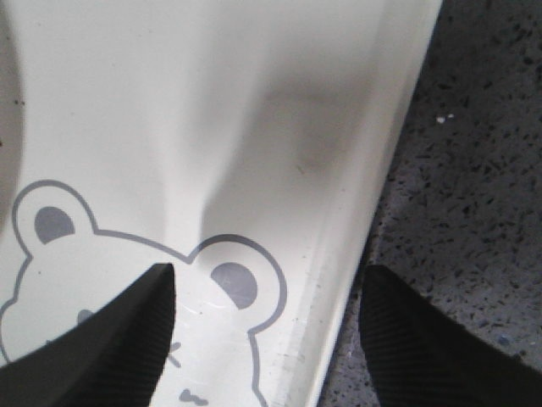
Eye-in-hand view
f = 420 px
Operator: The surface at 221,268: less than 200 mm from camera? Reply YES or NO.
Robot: YES
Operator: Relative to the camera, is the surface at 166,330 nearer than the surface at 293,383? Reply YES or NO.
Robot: YES
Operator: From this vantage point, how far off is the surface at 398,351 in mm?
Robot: about 91 mm
